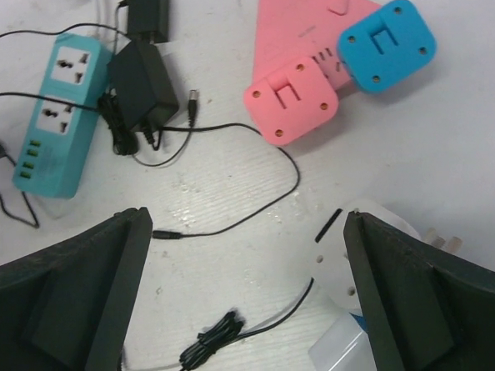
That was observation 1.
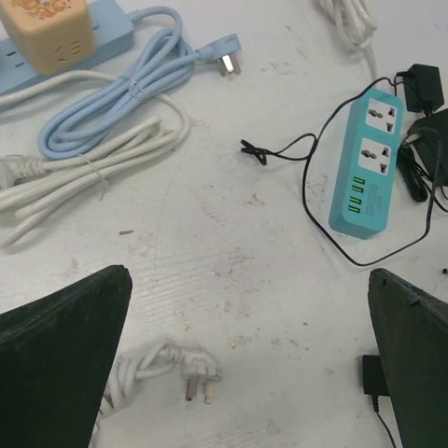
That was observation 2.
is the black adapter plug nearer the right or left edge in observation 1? left
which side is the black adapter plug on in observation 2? right
